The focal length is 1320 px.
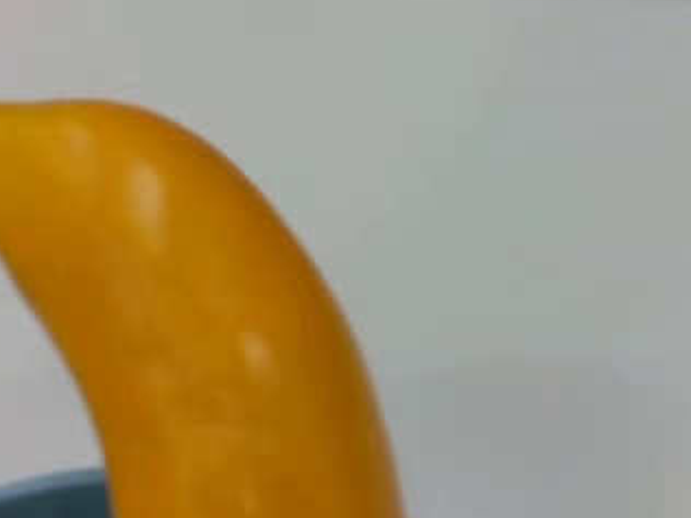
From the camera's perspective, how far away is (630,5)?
535 mm

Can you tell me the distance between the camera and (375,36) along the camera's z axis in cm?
56.3

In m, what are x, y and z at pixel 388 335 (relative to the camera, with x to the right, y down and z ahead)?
(0.014, 0.025, 0.431)

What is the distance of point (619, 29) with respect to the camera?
0.524 meters

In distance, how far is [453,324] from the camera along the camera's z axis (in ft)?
1.404

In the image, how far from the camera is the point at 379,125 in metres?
0.515

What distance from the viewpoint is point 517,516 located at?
0.369m

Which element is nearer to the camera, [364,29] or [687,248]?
[687,248]

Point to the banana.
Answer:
[226,409]

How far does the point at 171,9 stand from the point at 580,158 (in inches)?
9.34

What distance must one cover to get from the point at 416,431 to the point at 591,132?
0.472 feet

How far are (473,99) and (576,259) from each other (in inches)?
4.02

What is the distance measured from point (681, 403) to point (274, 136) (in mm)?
207

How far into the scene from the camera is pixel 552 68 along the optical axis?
516 mm

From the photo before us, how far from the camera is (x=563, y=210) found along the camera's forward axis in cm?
45.5

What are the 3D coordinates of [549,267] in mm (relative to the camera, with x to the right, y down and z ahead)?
(66, 3, 437)

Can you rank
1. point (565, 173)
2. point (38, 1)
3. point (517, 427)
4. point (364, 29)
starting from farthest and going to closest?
point (38, 1), point (364, 29), point (565, 173), point (517, 427)

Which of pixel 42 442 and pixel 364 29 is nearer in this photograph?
pixel 42 442
